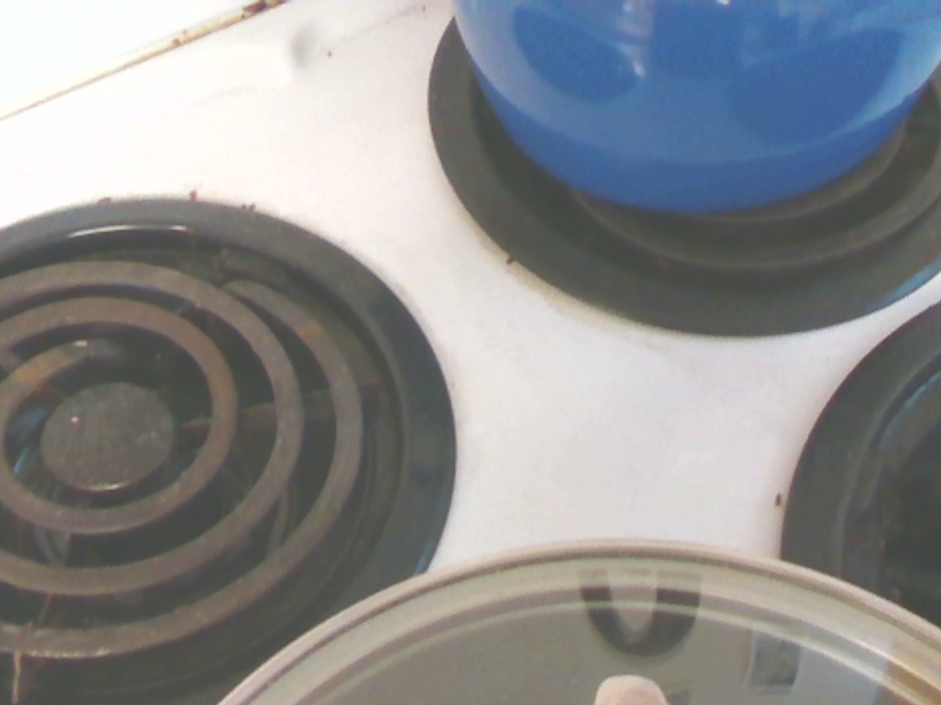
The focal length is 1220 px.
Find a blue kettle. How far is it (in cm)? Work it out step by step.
Pixel: (708, 91)
Edge pixels: (492, 107), (911, 107)
Apparent span = 911 - 492 = 419 px
Actual span ≈ 12.1 cm
Distance = focal length × actual span / apparent span = 1220 × 12.1 / 419 = 35.2 cm
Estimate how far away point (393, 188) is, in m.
0.390
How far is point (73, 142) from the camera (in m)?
0.395
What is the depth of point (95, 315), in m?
0.352
